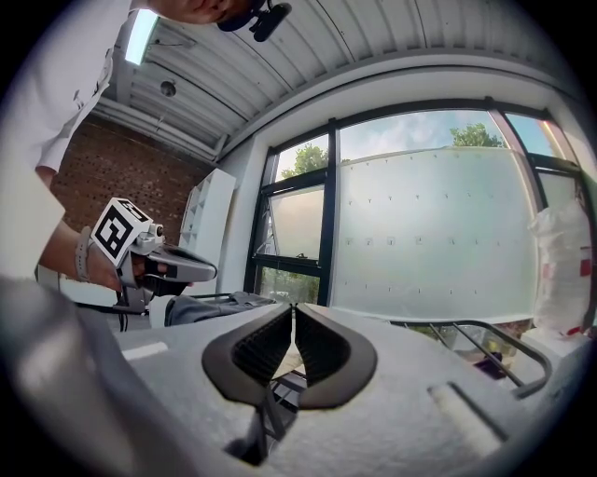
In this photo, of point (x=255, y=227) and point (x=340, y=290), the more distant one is point (x=255, y=227).
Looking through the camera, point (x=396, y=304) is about 0.73 metres away.
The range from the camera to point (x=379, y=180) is 1.00 metres.
